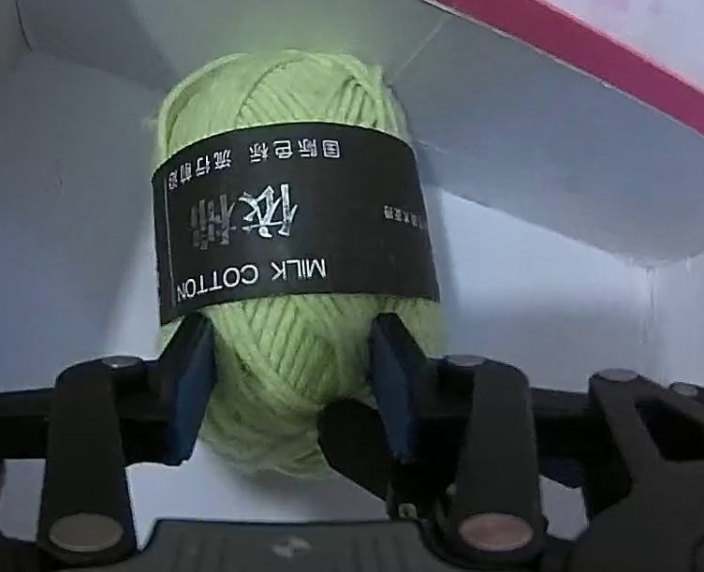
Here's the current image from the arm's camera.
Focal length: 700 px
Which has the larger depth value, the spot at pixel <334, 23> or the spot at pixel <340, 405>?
the spot at pixel <334, 23>
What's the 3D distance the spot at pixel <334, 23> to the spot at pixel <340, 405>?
11.0 centimetres
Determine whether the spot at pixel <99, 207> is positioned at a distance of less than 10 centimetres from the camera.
no
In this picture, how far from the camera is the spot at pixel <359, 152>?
15.6 centimetres
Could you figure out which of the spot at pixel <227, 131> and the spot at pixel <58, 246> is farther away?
the spot at pixel <58, 246>
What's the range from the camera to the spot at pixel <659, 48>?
21.5 centimetres
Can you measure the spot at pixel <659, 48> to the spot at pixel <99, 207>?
20.0 centimetres
